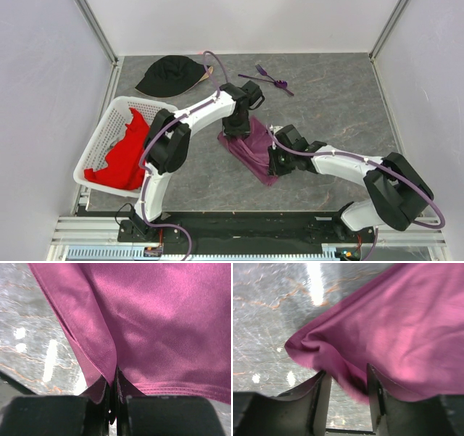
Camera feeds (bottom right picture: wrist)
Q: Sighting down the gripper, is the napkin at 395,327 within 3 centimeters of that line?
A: no
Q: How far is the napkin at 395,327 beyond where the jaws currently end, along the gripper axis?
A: 25 millimeters
